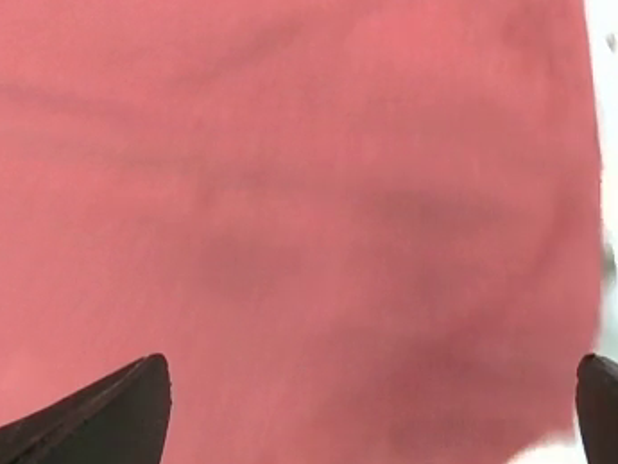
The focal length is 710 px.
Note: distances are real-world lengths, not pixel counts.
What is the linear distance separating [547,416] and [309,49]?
0.452ft

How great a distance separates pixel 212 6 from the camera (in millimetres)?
222

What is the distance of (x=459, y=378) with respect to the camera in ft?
0.726

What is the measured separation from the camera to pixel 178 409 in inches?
9.33

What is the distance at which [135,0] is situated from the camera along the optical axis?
226 mm

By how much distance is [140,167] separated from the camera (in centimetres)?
23.1

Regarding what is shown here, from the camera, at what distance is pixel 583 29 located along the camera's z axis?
0.206 m

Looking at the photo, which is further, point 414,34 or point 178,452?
point 178,452

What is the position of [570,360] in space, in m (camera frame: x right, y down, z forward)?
(0.083, 0.041, 0.215)

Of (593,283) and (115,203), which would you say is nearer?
(593,283)

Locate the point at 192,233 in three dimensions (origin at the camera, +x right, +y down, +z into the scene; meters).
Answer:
(-0.037, 0.001, 0.230)

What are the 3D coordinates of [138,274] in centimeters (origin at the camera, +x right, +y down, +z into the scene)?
(-5.5, 1.4, 23.4)

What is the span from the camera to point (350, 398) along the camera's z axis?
0.228m

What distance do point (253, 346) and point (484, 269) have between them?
0.258 ft

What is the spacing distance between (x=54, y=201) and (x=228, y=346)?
7.3 cm

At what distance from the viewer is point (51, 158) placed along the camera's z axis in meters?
0.235

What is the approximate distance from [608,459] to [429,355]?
102mm

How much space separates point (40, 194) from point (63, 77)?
0.123 ft

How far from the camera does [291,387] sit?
23.0 centimetres

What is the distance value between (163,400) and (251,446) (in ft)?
0.319
